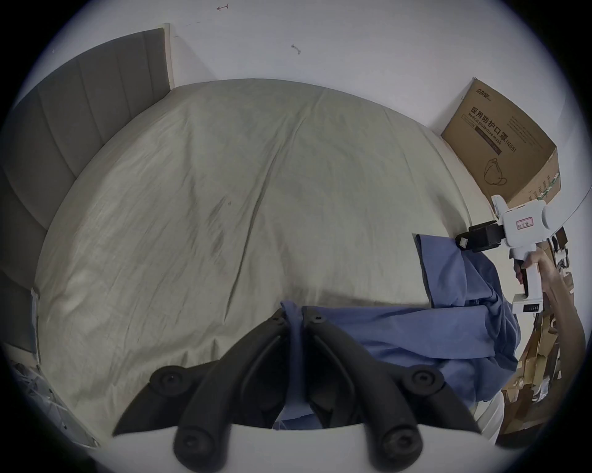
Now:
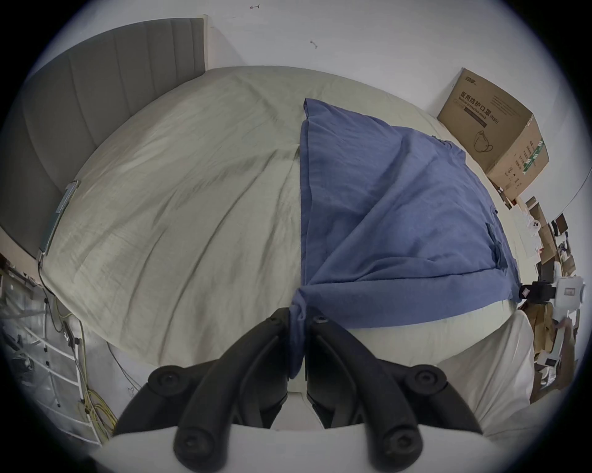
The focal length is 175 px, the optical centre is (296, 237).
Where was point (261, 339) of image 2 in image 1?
on the gripper
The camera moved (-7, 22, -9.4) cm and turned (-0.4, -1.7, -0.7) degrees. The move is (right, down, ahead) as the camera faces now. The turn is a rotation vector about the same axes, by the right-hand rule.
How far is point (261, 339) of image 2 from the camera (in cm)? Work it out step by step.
Match in image 1: it moves with the camera, so can't triangulate
Depth: about 7.3 cm
